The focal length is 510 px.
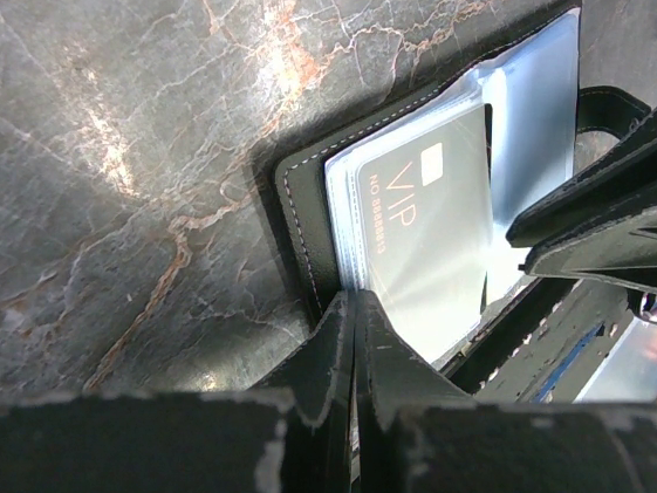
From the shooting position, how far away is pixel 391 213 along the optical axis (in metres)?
0.141

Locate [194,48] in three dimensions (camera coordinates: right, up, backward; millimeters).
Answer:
(-26, 39, -101)

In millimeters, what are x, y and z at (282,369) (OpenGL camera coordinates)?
(-8, -21, -90)

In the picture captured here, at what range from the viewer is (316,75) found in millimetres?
122

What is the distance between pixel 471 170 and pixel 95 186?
111 millimetres

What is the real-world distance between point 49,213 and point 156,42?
0.120 ft

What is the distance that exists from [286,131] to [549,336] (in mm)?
235

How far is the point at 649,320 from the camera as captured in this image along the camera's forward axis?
0.381 metres

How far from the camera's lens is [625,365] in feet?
1.510

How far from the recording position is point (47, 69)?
0.283 ft

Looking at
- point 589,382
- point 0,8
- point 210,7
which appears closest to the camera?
point 0,8

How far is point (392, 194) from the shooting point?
139 mm

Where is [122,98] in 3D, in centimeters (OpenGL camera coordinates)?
(-3.8, 2.7, -9.5)

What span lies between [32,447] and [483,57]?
16.2 centimetres

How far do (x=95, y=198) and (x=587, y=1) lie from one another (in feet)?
0.674

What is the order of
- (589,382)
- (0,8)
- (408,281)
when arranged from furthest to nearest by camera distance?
(589,382) → (408,281) → (0,8)

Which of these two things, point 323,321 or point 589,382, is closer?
point 323,321

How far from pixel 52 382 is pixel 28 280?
0.88 inches

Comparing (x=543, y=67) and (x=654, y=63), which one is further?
(x=654, y=63)

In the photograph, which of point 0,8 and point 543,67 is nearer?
point 0,8

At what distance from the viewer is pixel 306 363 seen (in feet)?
0.299

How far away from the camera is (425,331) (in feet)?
0.568

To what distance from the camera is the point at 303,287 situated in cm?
13.9
